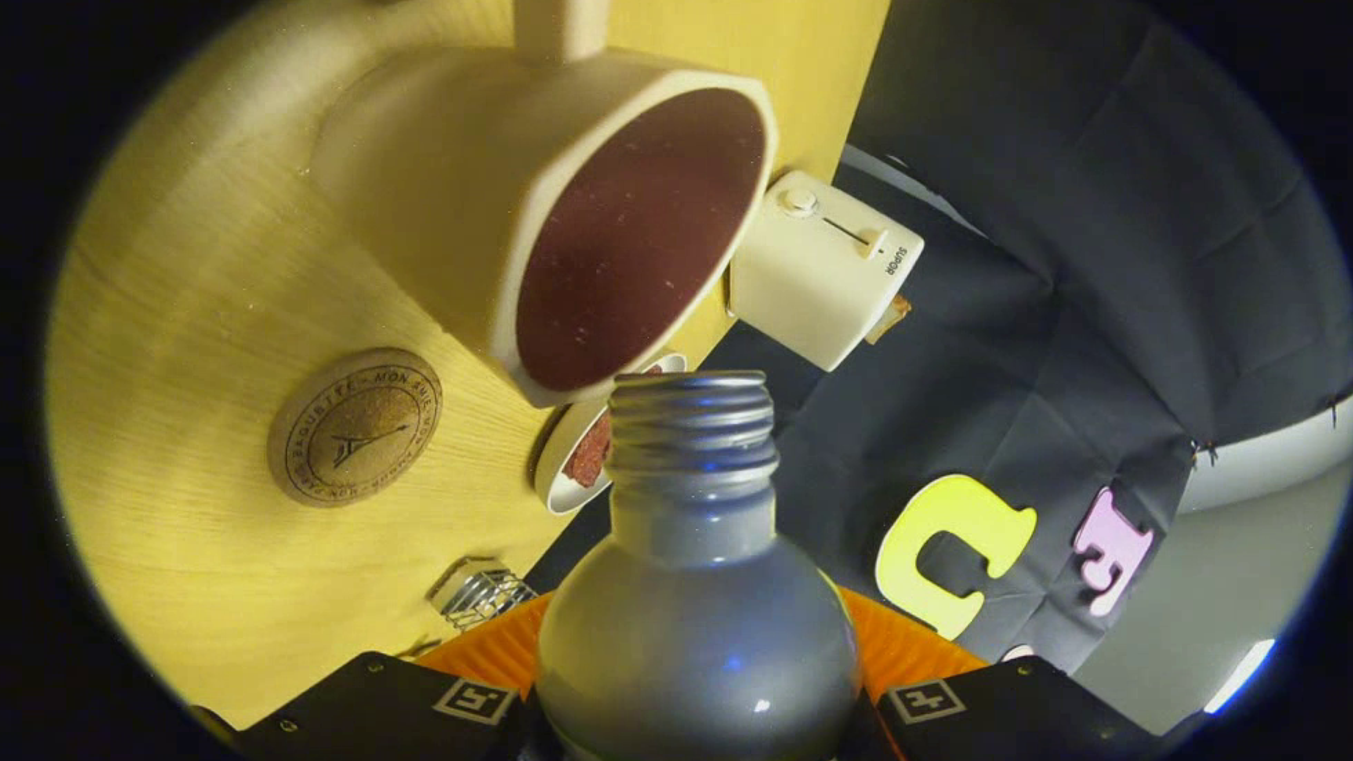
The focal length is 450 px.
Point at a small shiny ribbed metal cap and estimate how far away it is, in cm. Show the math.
Position in the image: (695, 427)
Opposite edges: (612, 432), (771, 432)
Size in the image = 771 - 612 = 159 px
True size ≈ 2.9 cm
Distance = focal length × true size / size in the image = 450 × 2.9 / 159 = 8.2 cm
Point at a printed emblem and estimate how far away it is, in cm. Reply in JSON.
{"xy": [355, 428], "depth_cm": 16.3}
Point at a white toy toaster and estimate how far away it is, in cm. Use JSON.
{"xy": [823, 265], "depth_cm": 37.4}
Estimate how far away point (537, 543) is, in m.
0.488
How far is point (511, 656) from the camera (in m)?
0.085
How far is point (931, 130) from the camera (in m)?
0.646
